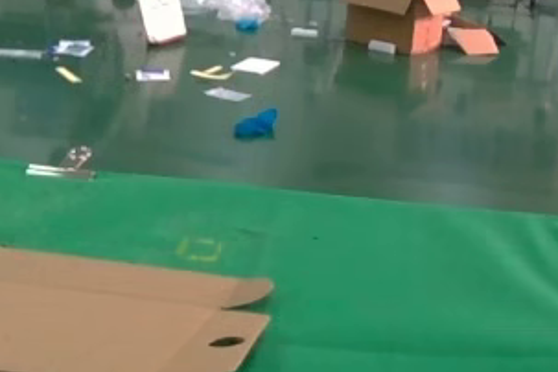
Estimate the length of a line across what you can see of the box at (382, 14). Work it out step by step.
True size: about 59.0 cm
Edges: (349, 11), (444, 21)
Size in the image = sqrt((444 - 349)^2 + (21 - 11)^2) = 96 px
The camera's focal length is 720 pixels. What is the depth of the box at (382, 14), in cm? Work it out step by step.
Depth = focal length * true size / size in the image = 720 * 59.0 / 96 = 442.5 cm
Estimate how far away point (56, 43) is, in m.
3.918
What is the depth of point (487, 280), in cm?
66.9
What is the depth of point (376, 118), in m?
3.368
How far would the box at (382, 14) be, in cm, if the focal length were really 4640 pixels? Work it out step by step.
Depth = focal length * true size / size in the image = 4640 * 59.0 / 96 = 2851.7 cm
